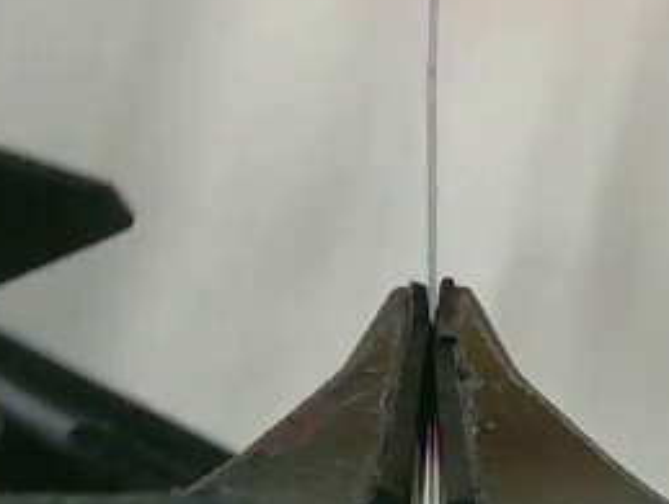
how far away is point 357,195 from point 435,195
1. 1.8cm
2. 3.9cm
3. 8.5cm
2. 3.9cm
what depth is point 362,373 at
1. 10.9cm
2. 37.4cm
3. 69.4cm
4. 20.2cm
1. 10.9cm
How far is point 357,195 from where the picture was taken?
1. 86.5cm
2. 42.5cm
2. 42.5cm
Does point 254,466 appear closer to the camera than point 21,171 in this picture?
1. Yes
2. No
1. Yes
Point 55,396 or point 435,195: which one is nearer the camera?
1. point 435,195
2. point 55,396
1. point 435,195
